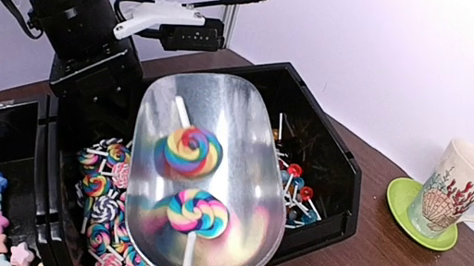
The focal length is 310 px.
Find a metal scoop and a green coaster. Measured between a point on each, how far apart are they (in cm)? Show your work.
Metal scoop: pixel (223, 104), depth ≈ 14.7 cm
Green coaster: pixel (403, 188), depth ≈ 44.8 cm
Gap across the image ≈ 34.5 cm
Depth gap = 44.8 − 14.7 = 30.1 cm
Straight-line distance = √(gap across the image² + depth gap²) = √(34.5² + 30.1²) = 45.8 cm
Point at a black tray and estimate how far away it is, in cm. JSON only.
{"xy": [1, 138], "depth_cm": 26.9}
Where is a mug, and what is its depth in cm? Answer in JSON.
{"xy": [462, 176], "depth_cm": 31.1}
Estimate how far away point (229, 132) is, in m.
0.14
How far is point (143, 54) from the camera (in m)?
0.67
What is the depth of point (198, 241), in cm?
11.4
